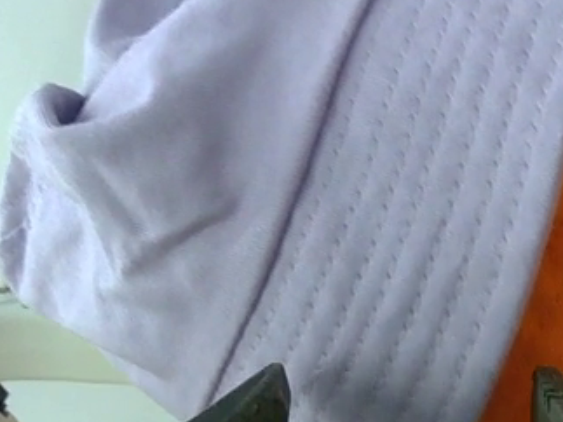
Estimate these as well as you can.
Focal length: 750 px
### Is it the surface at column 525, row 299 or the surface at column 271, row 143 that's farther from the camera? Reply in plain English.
Of the surface at column 525, row 299 and the surface at column 271, row 143, the more remote from the camera is the surface at column 271, row 143.

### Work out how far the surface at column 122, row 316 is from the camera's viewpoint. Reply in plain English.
Seen from the camera, the surface at column 122, row 316 lies at a depth of 18.9 centimeters.

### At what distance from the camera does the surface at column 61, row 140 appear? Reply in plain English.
The z-distance from the camera to the surface at column 61, row 140 is 17.4 centimeters.

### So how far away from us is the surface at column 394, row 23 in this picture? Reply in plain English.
Along the camera's viewing axis, the surface at column 394, row 23 is 16.5 centimeters out.

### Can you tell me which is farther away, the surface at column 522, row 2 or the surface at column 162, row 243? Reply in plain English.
Given the surface at column 522, row 2 and the surface at column 162, row 243, the farther one from the lens is the surface at column 162, row 243.

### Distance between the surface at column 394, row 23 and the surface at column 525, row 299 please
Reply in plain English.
Measured point to point, the surface at column 394, row 23 and the surface at column 525, row 299 are 6.7 centimeters apart.

